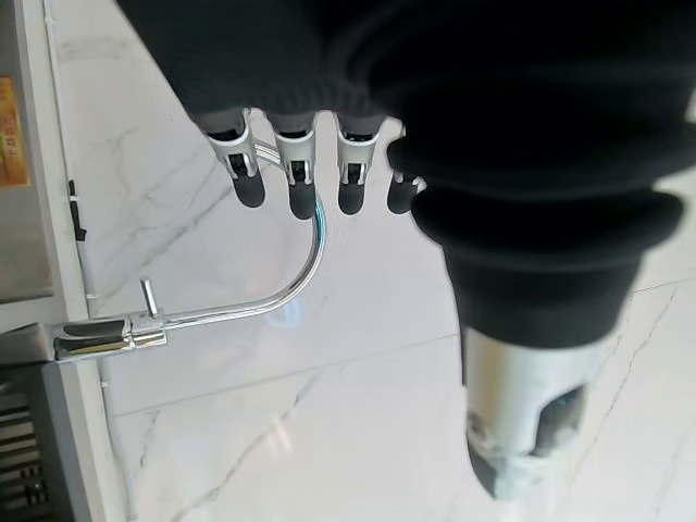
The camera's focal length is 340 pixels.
the surface at <255, 393> camera range = 53.6 cm.
depth of the surface at <15, 336> = 29.7 cm.
the surface at <146, 215> depth (from camera) = 47.0 cm.
depth reading for the surface at <175, 210> = 48.4 cm.
far object the surface at <191, 111> vs the surface at <48, 392> = The surface at <48, 392>.
the surface at <227, 419> z-depth = 52.1 cm.
